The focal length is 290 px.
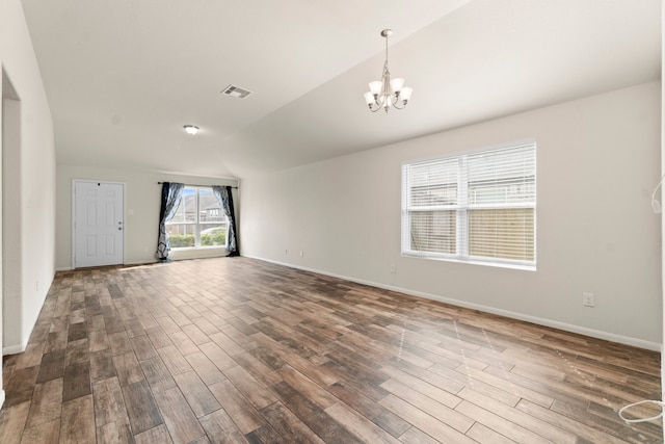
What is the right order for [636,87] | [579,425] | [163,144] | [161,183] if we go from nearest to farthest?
[579,425] → [636,87] → [163,144] → [161,183]

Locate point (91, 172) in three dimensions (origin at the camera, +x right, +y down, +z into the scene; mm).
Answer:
(-5608, -1163, 6832)

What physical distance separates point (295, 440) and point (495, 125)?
3.78m

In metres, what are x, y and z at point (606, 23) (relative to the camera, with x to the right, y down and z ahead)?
(2.08, -1.51, 2.22)

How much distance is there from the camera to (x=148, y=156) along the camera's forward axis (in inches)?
267

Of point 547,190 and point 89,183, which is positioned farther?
point 89,183

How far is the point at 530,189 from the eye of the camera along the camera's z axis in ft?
11.1

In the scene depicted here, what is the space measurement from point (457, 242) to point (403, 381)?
238cm

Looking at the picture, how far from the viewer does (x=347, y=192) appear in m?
5.49

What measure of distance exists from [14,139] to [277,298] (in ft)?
10.3

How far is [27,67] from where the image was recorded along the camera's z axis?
8.81 ft

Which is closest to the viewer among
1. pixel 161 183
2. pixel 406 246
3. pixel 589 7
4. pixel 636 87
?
pixel 589 7

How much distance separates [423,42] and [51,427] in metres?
3.88

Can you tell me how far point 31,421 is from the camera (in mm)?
1673

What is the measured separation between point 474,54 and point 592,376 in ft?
9.32

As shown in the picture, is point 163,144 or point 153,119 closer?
point 153,119

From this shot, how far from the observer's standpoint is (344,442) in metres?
1.53

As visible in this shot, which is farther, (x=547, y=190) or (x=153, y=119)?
(x=153, y=119)

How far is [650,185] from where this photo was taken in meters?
2.62

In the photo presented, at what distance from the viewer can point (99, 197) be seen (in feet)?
22.8

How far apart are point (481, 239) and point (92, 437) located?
401cm

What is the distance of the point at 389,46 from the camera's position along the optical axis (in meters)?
2.84

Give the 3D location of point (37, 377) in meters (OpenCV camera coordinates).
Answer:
(-2.15, 1.14, 2.13)
